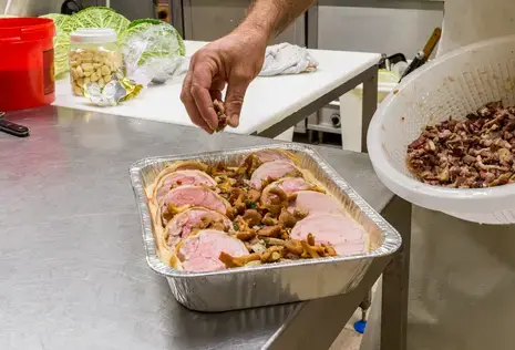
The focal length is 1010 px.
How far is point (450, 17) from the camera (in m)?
1.638
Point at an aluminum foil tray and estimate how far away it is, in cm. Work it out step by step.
Pixel: (271, 274)
Opposite edges: (143, 240), (395, 249)
Apparent size = √((395 − 143)² + (249 − 240)²) = 252 px
True size ≈ 31.2 cm
Distance = focal length × true size ÷ apparent size = 1010 × 31.2 ÷ 252 = 125.0 cm
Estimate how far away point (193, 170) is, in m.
1.457
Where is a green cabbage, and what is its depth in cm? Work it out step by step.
Pixel: (152, 40)
Opposite edges: (120, 38), (183, 42)
Apparent size = √((183 − 120)² + (42 − 38)²) = 63 px
True size ≈ 13.4 cm
Distance = focal length × true size ÷ apparent size = 1010 × 13.4 ÷ 63 = 214.8 cm
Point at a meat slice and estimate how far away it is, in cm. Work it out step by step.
Pixel: (333, 233)
Opposite edges: (297, 224), (367, 240)
Apparent size = √((367 − 297)² + (240 − 224)²) = 72 px
True size ≈ 9.3 cm
Distance = focal length × true size ÷ apparent size = 1010 × 9.3 ÷ 72 = 130.5 cm
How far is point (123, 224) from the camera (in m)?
1.440
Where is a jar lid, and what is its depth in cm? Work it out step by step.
Pixel: (94, 35)
Opposite edges: (71, 35), (115, 34)
Apparent size = √((115 − 71)² + (35 − 34)²) = 44 px
True size ≈ 8.5 cm
Distance = focal length × true size ÷ apparent size = 1010 × 8.5 ÷ 44 = 195.1 cm
